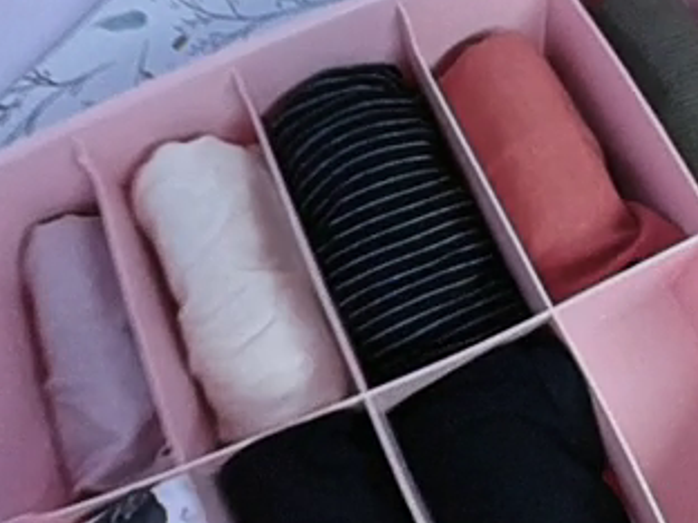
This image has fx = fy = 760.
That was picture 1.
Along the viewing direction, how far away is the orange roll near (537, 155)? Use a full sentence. The range from the camera to the orange roll near (537, 155) is 25.0 cm.
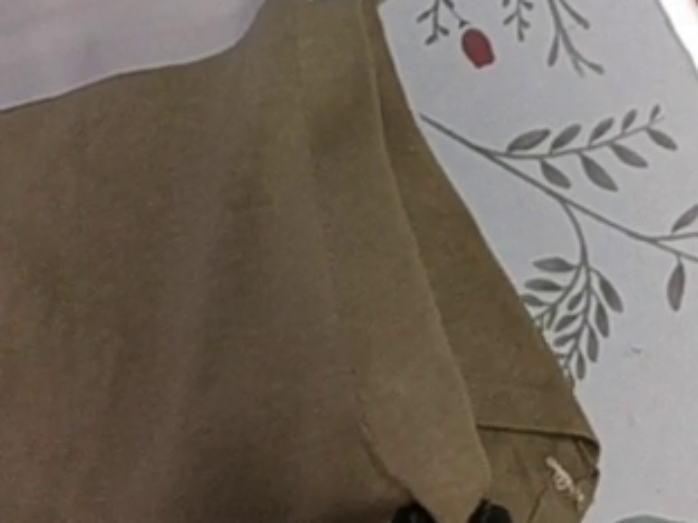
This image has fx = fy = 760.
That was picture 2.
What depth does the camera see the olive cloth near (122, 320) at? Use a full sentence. The z-distance from the camera to the olive cloth near (122, 320) is 14.3 cm.
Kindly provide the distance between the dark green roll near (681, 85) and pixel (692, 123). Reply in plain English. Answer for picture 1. Straight-line distance, the dark green roll near (681, 85) to pixel (692, 123): 1.5 cm.
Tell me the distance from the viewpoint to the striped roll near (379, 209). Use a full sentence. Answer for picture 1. The estimated depth of the striped roll near (379, 209) from the camera is 24.1 cm.
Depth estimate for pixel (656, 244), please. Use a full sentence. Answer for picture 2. Seen from the camera, pixel (656, 244) lies at a depth of 12.9 cm.
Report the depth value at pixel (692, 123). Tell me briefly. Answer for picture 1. The camera depth at pixel (692, 123) is 23.7 cm.
